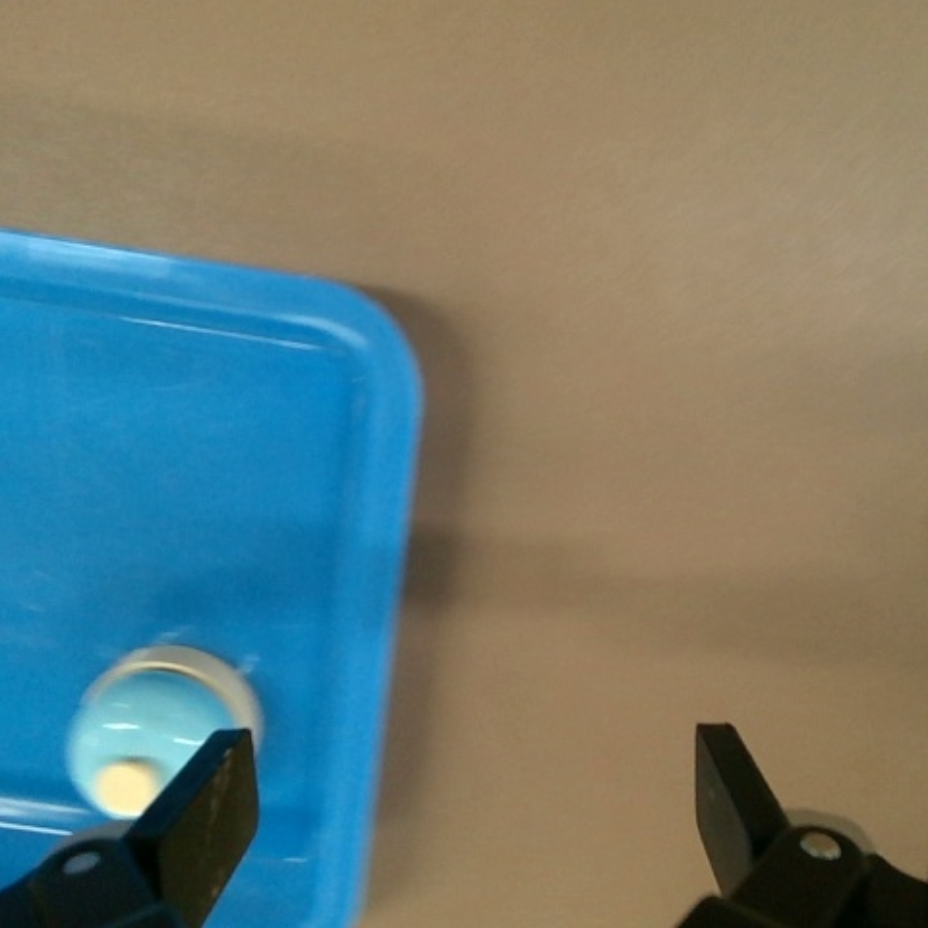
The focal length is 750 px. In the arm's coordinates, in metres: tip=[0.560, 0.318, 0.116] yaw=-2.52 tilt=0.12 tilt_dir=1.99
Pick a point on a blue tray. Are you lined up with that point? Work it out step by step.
Blue tray: pixel (157, 445)
Going straight down, the gripper lands at: (499, 555)
Offset right in the image: about -0.123 m
Offset up in the image: about 0.044 m
Image right, in the arm's axes = (cos(yaw), sin(yaw)) = (cos(-2.52), sin(-2.52)) = (-0.813, -0.582)
Image up, in the arm's axes = (-sin(yaw), cos(yaw)) = (0.582, -0.813)
Move = offset right * image right + offset up * image up = -0.123 * (-0.813, -0.582) + 0.044 * (0.582, -0.813) = (0.126, 0.036) m
Target = tip + move = (0.560, 0.318) + (0.126, 0.036) = (0.686, 0.354) m
Distance to move = sqrt(0.126^2 + 0.036^2) = 0.131 m
Lined up (within 0.02 m)? 0.131 >= 0.02, so no
